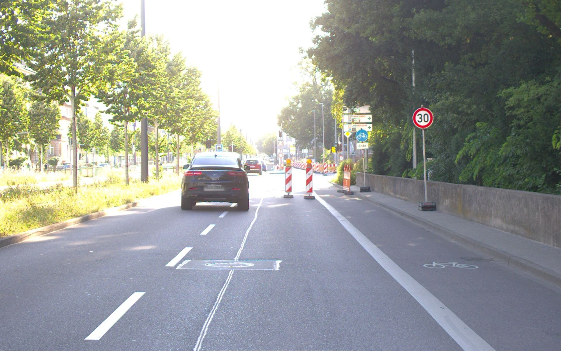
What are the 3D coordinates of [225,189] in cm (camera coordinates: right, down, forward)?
(-151, 49, 2851)

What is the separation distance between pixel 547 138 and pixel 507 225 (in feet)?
7.09

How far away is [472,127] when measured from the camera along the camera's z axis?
29449 millimetres

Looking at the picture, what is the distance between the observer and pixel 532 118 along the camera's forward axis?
2214cm

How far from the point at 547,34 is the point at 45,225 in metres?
12.5

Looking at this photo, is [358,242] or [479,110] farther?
[479,110]

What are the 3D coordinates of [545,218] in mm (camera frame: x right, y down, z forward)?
(4592, 789, 17190)

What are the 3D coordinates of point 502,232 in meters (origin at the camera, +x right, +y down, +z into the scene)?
(4.48, 1.20, 20.02)

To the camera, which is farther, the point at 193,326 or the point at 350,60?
the point at 350,60

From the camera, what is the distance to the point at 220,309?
33.5 feet

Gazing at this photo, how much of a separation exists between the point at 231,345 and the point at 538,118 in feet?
51.2

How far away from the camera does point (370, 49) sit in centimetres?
4153

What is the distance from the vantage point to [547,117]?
2124cm

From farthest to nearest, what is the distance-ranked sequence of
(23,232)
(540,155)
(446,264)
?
(540,155)
(23,232)
(446,264)

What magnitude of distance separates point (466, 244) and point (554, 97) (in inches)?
169

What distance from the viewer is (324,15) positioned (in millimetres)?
45130

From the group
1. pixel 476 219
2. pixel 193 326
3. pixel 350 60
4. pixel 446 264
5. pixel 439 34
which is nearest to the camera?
pixel 193 326

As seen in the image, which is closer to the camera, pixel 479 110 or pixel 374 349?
pixel 374 349

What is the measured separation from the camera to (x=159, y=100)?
39956mm

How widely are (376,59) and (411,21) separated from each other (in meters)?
7.66

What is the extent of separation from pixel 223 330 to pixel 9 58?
12.5 meters

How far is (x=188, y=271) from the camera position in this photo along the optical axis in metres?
13.9

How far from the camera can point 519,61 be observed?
23819mm
